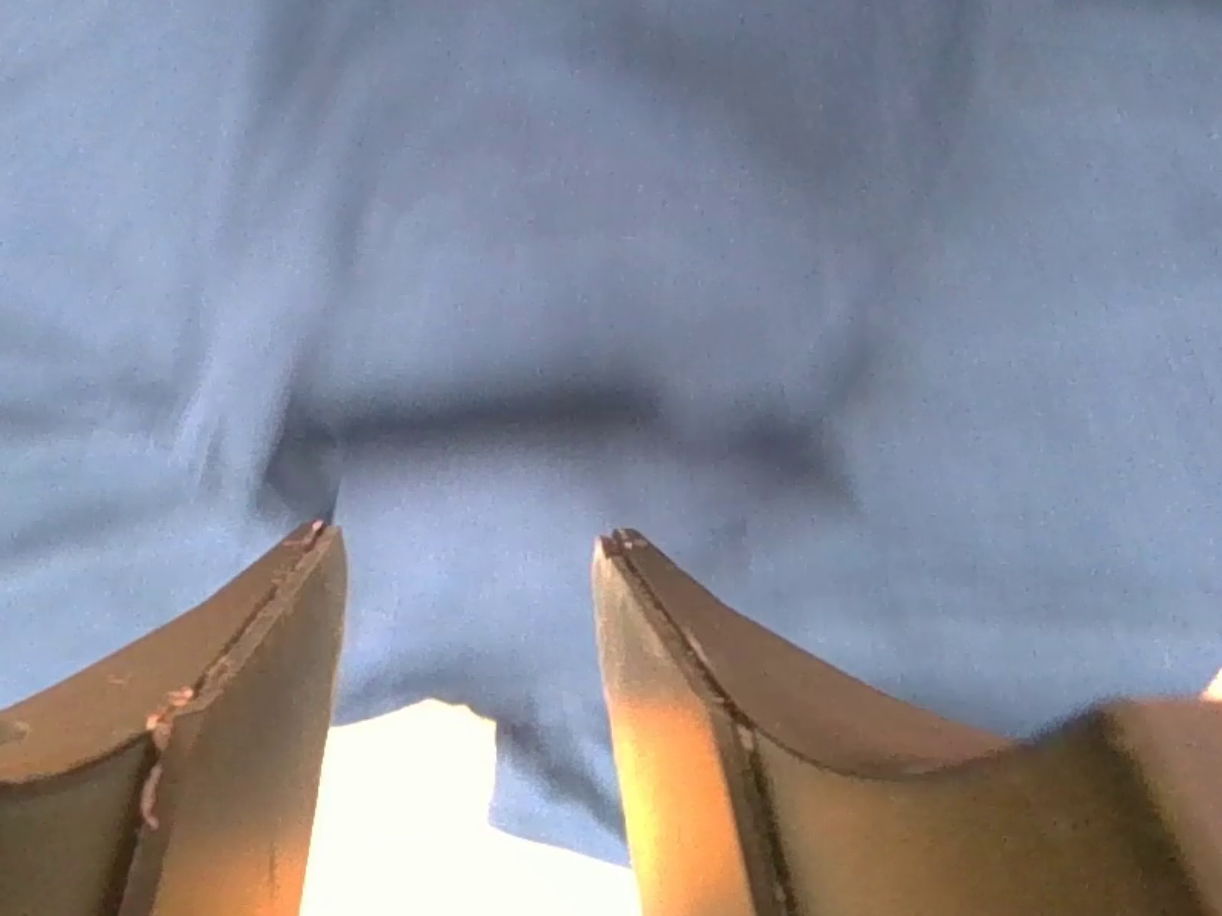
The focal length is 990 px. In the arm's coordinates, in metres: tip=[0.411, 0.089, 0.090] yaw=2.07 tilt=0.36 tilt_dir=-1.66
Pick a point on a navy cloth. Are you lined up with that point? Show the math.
Navy cloth: pixel (816, 222)
Going straight down, the gripper lands at: (581, 272)
Error right in the image ≈ 0.045 m
Error up in the image ≈ 0.019 m
Image right, in the arm's axes = (cos(yaw), sin(yaw)) = (cos(2.07), sin(2.07)) = (-0.479, 0.878)
Image up, in the arm's axes = (-sin(yaw), cos(yaw)) = (-0.878, -0.479)
Move = error right · image right + error up · image up = 0.045 · (-0.479, 0.878) + 0.019 · (-0.878, -0.479) = (-0.038, 0.030) m
Goal = tip + move = (0.411, 0.089) + (-0.038, 0.030) = (0.373, 0.119) m
Distance to move = √((-0.038)² + 0.030²) = 0.048 m
Lined up (within 0.02 m)? 0.048 ≥ 0.02, so no
